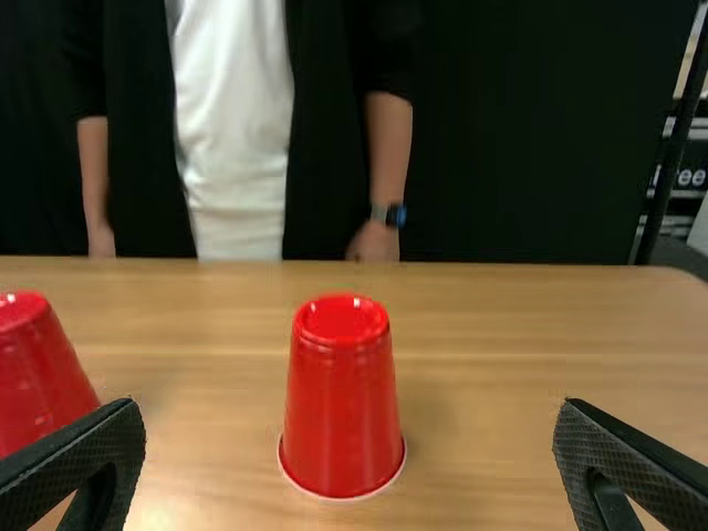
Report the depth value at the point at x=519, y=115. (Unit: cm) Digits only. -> 88.3
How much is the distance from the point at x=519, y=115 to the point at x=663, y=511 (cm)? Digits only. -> 94.5
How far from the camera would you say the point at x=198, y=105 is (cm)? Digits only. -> 57.3
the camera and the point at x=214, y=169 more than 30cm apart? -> Yes
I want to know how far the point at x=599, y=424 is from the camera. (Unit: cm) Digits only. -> 7.8
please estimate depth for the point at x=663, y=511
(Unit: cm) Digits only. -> 6.3
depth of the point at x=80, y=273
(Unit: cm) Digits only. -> 60.7
